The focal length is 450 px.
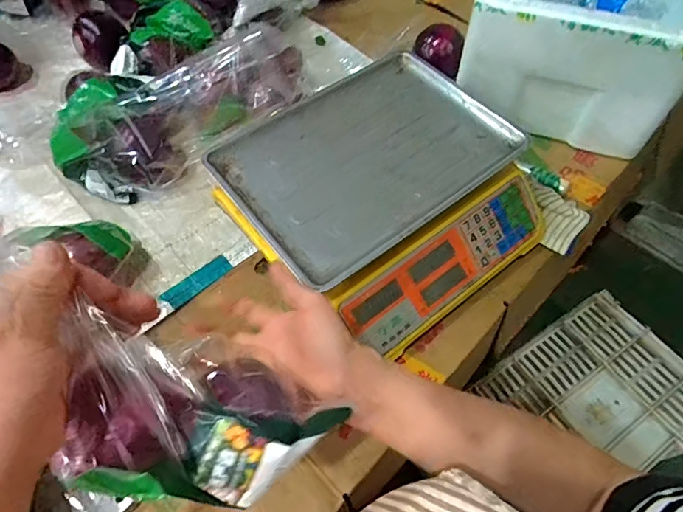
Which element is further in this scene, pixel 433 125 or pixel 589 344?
pixel 589 344

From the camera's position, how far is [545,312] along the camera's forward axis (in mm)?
1205

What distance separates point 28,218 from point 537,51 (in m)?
0.694

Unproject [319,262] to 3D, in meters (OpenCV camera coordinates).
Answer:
(-0.023, 0.007, 0.466)

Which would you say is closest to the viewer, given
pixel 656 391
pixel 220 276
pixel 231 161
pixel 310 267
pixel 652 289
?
pixel 310 267

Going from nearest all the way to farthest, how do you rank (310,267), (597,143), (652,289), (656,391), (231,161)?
(310,267)
(231,161)
(597,143)
(656,391)
(652,289)

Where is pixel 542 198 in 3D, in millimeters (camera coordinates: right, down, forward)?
(262, -75, 584)

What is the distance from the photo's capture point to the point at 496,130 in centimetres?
52.7

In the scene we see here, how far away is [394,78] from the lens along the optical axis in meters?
0.581

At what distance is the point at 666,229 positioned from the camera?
1.064 m

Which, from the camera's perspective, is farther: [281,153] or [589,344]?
[589,344]

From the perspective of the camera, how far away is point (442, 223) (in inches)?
19.96

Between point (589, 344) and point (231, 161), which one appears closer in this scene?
point (231, 161)

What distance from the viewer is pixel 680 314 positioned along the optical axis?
1144mm

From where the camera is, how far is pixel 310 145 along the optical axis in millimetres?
549

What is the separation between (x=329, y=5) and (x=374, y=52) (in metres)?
0.150

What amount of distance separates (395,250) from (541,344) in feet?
1.438

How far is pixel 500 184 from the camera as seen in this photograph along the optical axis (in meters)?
0.542

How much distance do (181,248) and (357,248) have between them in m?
0.260

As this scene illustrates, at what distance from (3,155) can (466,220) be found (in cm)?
64.3

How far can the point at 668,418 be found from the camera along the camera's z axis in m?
0.684

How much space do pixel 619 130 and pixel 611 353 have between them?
371 millimetres

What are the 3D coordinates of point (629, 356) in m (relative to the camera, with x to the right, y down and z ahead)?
(0.479, 0.167, 0.744)
